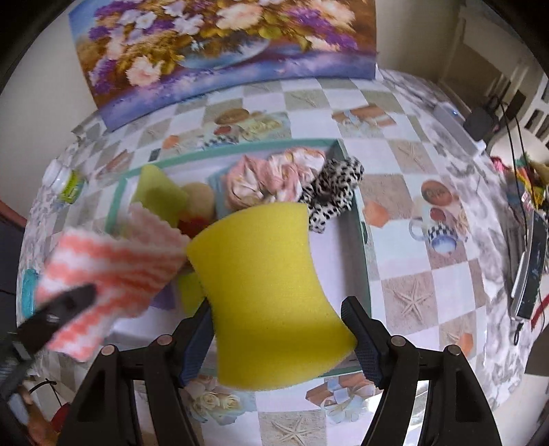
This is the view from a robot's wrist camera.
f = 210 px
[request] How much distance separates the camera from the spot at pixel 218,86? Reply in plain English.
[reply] I'd estimate 30.5 cm.
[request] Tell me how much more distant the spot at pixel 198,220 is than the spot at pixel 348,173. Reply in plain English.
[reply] Approximately 4.3 cm.
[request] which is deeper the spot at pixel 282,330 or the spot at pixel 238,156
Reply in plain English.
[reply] The spot at pixel 238,156 lies farther out.
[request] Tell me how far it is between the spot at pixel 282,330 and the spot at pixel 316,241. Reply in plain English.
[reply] They're about 12.8 cm apart.
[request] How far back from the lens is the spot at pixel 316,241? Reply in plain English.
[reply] That's 20.5 cm.
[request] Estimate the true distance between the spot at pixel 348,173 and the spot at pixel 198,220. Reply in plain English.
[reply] I get 14.9 cm.
